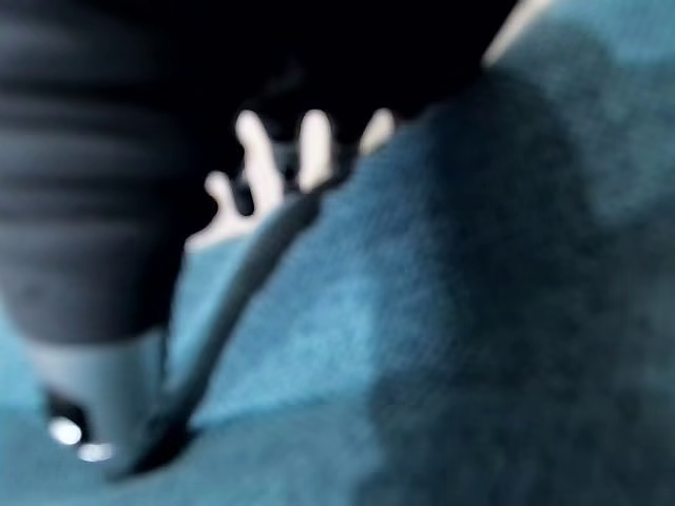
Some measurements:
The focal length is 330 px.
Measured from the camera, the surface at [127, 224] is 2.1 in away.
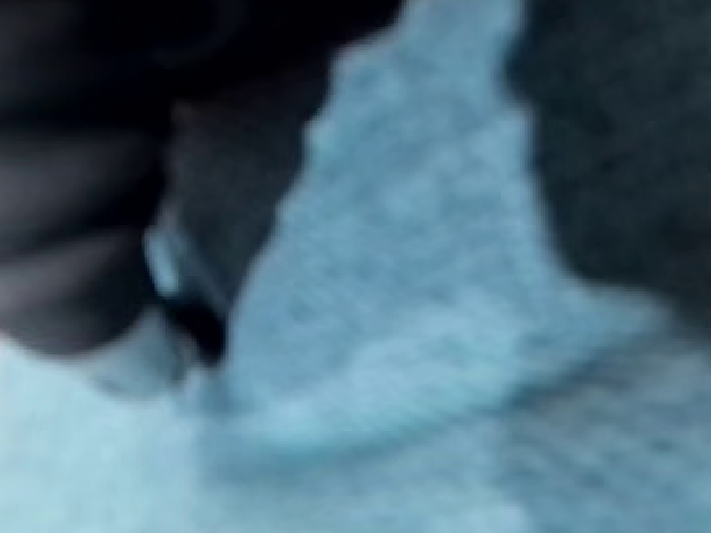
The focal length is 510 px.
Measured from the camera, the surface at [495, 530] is 3.1 in away.
